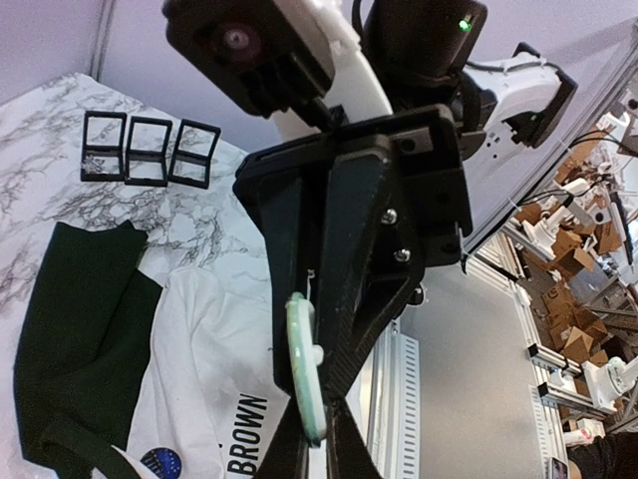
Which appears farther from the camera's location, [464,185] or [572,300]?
[572,300]

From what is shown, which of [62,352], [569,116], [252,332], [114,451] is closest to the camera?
[114,451]

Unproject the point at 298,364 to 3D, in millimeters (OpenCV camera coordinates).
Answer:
(-4, 33, 83)

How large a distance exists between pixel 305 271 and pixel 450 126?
0.075 metres

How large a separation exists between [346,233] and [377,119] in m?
0.054

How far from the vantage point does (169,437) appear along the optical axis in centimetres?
25.0

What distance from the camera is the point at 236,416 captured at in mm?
311

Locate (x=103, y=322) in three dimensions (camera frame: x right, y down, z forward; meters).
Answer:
(-0.221, 0.092, 0.299)

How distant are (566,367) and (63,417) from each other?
100.7 centimetres

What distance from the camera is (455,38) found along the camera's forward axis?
0.474ft

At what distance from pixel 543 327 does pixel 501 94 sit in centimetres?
307.1

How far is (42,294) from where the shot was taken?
0.933 feet

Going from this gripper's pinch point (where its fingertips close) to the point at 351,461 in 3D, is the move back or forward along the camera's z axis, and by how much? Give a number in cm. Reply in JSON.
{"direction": "back", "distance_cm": 3.2}

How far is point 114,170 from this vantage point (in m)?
0.455

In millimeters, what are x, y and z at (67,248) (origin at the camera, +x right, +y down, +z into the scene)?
(-299, 17, 334)

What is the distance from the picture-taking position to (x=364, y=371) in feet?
1.471

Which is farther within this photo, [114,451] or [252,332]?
[252,332]

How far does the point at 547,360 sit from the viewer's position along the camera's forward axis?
66.2 centimetres

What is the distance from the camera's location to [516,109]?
30.2cm

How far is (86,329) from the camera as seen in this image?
28.5 centimetres

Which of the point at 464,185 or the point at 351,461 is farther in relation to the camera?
the point at 464,185

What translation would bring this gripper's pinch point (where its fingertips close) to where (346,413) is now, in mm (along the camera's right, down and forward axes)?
(8, -6, -13)

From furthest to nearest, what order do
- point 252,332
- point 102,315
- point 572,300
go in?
point 572,300, point 252,332, point 102,315

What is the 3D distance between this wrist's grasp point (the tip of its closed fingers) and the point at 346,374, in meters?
0.014

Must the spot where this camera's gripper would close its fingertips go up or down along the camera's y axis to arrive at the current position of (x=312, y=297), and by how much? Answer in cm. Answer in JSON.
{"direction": "up", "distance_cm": 3.2}

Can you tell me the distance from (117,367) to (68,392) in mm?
56

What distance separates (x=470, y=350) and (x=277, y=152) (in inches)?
23.41
